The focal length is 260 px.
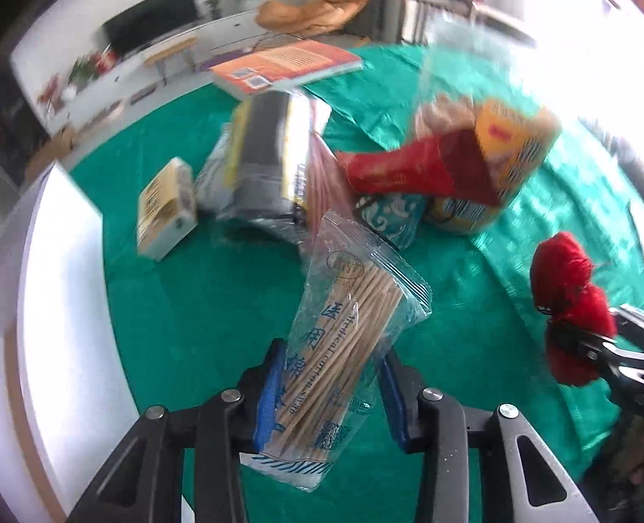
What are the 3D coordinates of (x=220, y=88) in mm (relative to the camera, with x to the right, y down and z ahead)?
(-166, -285, 337)

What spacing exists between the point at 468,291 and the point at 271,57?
0.44 metres

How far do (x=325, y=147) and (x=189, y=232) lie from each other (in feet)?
0.45

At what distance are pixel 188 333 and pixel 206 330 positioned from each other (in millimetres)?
16

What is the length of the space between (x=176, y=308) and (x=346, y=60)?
16.40 inches

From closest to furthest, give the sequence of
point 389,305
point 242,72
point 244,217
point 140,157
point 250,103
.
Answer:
point 389,305 → point 244,217 → point 250,103 → point 140,157 → point 242,72

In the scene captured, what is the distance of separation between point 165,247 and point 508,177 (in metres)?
0.26

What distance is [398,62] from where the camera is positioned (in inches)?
14.69

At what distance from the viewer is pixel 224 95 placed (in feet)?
1.06

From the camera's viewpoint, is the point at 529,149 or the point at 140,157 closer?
the point at 529,149

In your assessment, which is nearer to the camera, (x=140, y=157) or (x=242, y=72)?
(x=140, y=157)

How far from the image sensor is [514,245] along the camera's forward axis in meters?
0.19

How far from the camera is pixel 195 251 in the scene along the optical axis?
20.0 centimetres

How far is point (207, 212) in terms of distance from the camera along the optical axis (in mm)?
217

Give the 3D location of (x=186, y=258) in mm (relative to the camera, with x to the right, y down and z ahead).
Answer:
(-113, -4, 197)

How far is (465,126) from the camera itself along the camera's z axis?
0.300 ft

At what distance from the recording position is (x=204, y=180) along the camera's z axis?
210 mm

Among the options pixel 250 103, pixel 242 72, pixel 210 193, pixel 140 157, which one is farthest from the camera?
pixel 242 72

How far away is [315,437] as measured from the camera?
9.1cm

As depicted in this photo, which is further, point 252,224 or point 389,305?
point 252,224

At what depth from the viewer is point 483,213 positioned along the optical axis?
0.549 ft

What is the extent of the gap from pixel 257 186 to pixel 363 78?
1.047 ft

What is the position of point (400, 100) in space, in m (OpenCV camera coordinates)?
(0.104, -0.222, 0.298)
